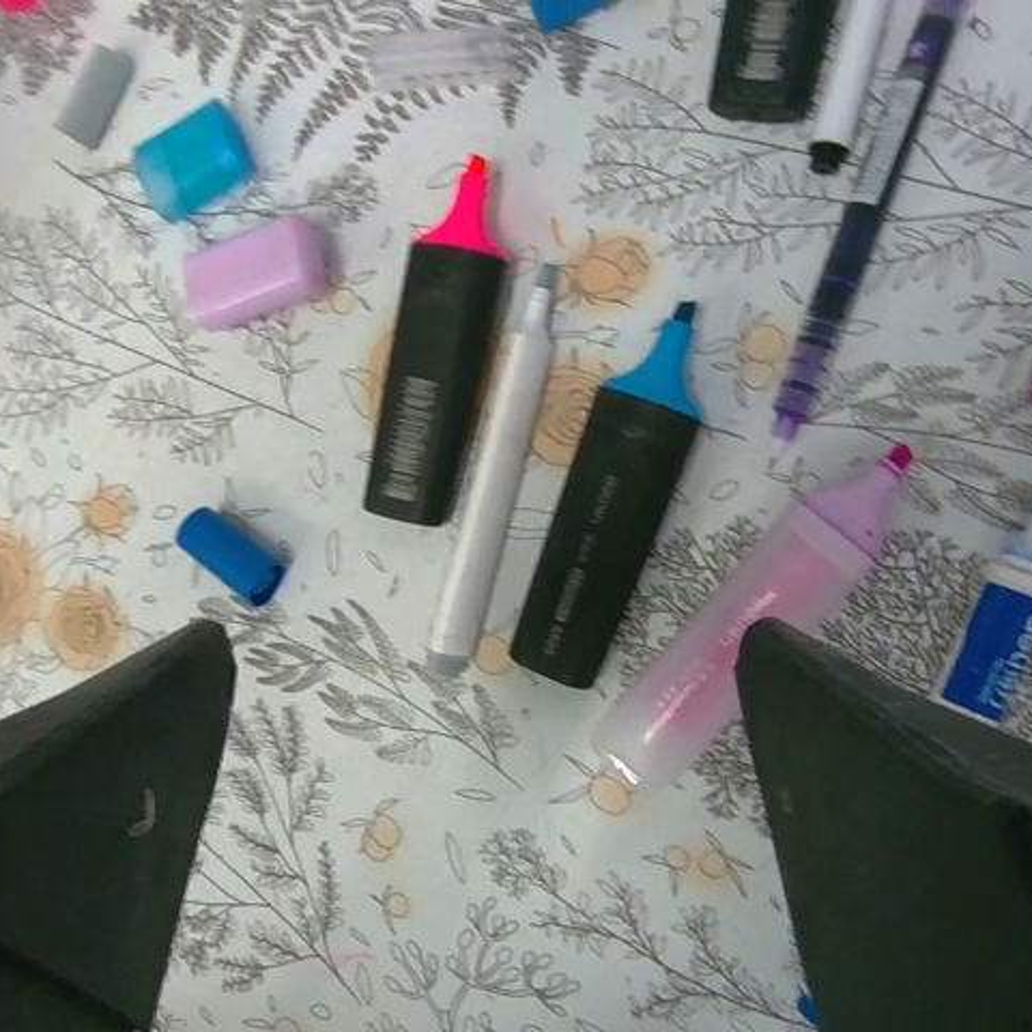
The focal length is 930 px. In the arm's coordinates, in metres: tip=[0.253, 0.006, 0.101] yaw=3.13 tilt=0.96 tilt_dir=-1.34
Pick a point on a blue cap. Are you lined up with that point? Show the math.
Blue cap: pixel (228, 553)
Going straight down, the gripper lands at: (602, 616)
Offset right in the picture: about -0.108 m
Offset up in the picture: about 0.017 m
Picture right, in the arm's axes = (cos(yaw), sin(yaw)) = (cos(3.13), sin(3.13)) = (-1.000, 0.012)
Picture up, in the arm's axes = (-sin(yaw), cos(yaw)) = (-0.012, -1.000)
Move = offset right * picture right + offset up * picture up = -0.108 * (-1.000, 0.012) + 0.017 * (-0.012, -1.000) = (0.108, -0.018) m
Target = tip + move = (0.253, 0.006) + (0.108, -0.018) = (0.361, -0.012) m
Distance to move = sqrt(0.108^2 + (-0.018)^2) = 0.109 m
Lined up (within 0.02 m)? 0.109 >= 0.02, so no
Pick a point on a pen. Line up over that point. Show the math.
Pen: pixel (906, 95)
Going straight down, the gripper lands at: (602, 616)
Offset right in the picture: about 0.073 m
Offset up in the picture: about 0.122 m
Picture right, in the arm's axes = (cos(yaw), sin(yaw)) = (cos(3.13), sin(3.13)) = (-1.000, 0.012)
Picture up, in the arm's axes = (-sin(yaw), cos(yaw)) = (-0.012, -1.000)
Move = offset right * picture right + offset up * picture up = 0.073 * (-1.000, 0.012) + 0.122 * (-0.012, -1.000) = (-0.074, -0.121) m
Target = tip + move = (0.253, 0.006) + (-0.074, -0.121) = (0.179, -0.115) m
Distance to move = sqrt((-0.074)^2 + (-0.121)^2) = 0.142 m
Lined up already (within 0.02 m)? 0.142 >= 0.02, so no
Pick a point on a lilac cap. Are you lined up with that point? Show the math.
Lilac cap: pixel (254, 274)
Going straight down, the gripper lands at: (602, 616)
Offset right in the picture: about -0.096 m
Offset up in the picture: about 0.095 m
Picture right, in the arm's axes = (cos(yaw), sin(yaw)) = (cos(3.13), sin(3.13)) = (-1.000, 0.012)
Picture up, in the arm's axes = (-sin(yaw), cos(yaw)) = (-0.012, -1.000)
Move = offset right * picture right + offset up * picture up = -0.096 * (-1.000, 0.012) + 0.095 * (-0.012, -1.000) = (0.095, -0.096) m
Target = tip + move = (0.253, 0.006) + (0.095, -0.096) = (0.348, -0.090) m
Distance to move = sqrt(0.095^2 + (-0.096)^2) = 0.135 m
Lined up (within 0.02 m)? 0.135 >= 0.02, so no
